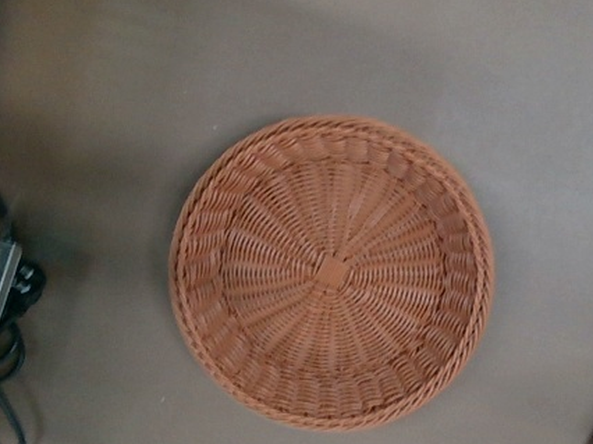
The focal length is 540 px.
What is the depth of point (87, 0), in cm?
49.4
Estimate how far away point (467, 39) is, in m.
0.494
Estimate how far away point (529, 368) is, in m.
0.561
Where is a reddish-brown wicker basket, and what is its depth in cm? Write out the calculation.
Pixel: (330, 262)
Endpoints: (170, 273), (493, 273)
Span in pixels = 493 - 170 = 323 px
Actual span: about 29.1 cm
Depth = focal length * actual span / span in pixels = 540 * 29.1 / 323 = 48.7 cm
